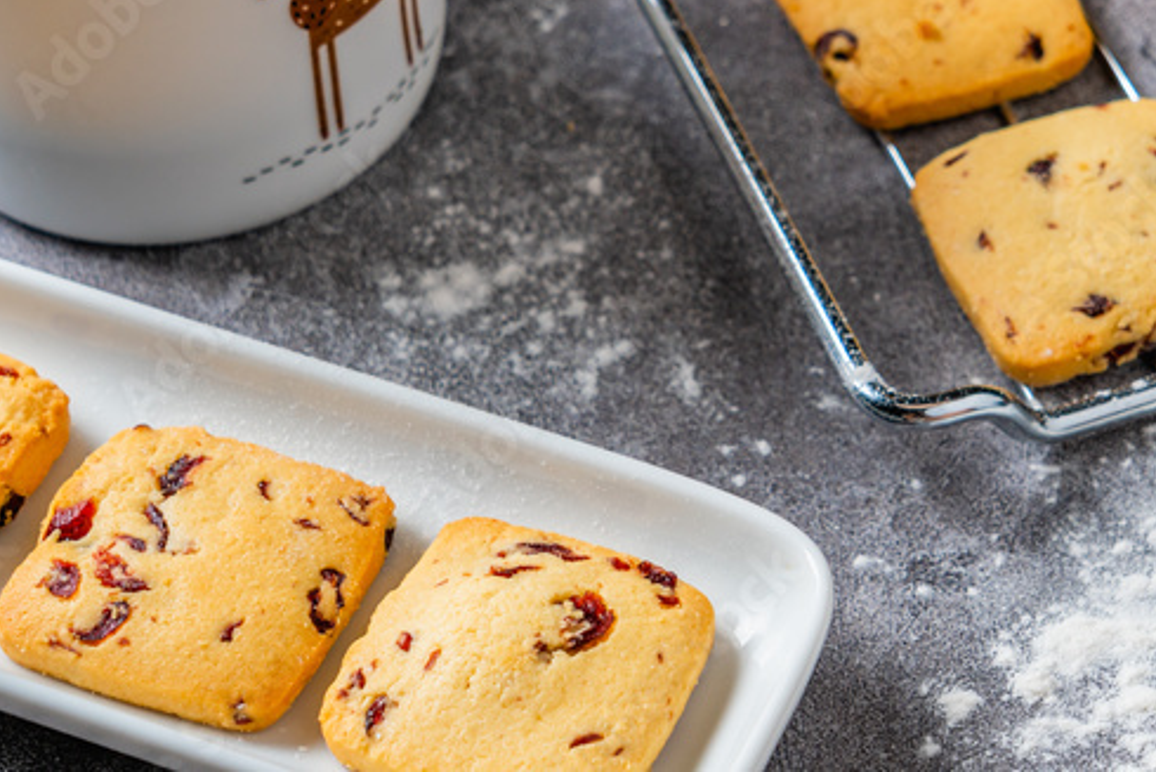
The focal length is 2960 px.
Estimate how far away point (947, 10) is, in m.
0.481
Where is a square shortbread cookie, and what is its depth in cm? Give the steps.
Position in the image: (194, 577)
Edge pixels: (1, 610), (388, 539)
Span in pixels = √((388 - 1)² + (610 - 539)²) = 393 px
True span ≈ 5.4 cm
Distance = focal length · true span / span in pixels = 2960 · 5.4 / 393 = 40.7 cm
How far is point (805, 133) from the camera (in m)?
0.479
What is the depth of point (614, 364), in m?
0.461
